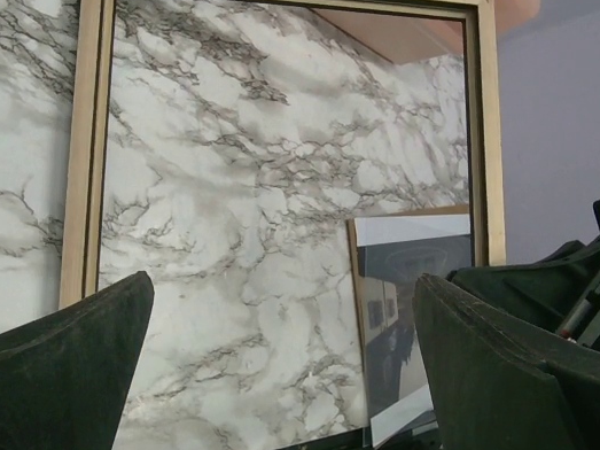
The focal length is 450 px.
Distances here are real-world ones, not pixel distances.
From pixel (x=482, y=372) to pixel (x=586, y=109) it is 91.4 centimetres.
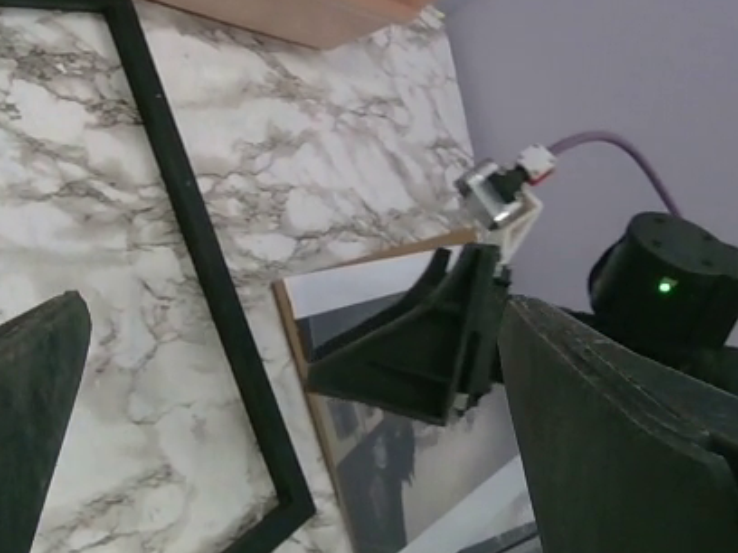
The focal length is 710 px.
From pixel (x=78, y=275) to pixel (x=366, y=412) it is 30.4 centimetres.
